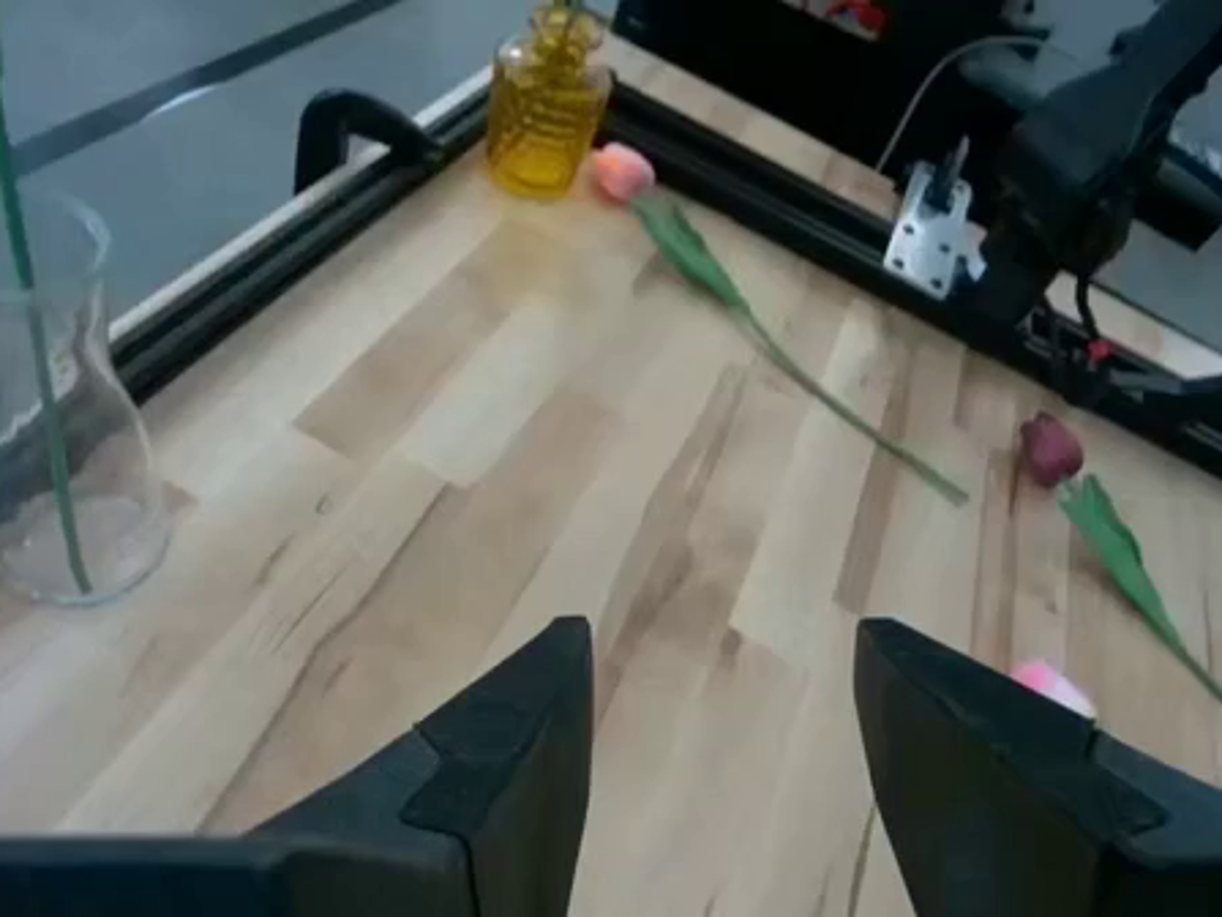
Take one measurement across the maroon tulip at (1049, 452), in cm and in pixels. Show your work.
Actual size ≈ 4.2 cm
Endpoints: (1022, 425), (1071, 473)
Size in the image = sqrt((1071 - 1022)^2 + (473 - 425)^2) = 69 px
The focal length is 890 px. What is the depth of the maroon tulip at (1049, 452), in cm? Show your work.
Depth = focal length * actual size / size in the image = 890 * 4.2 / 69 = 54.2 cm
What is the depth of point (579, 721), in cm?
9.2
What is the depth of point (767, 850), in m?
0.347
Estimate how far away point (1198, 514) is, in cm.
59.3
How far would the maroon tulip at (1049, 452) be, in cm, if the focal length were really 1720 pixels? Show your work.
Depth = focal length * actual size / size in the image = 1720 * 4.2 / 69 = 104.7 cm
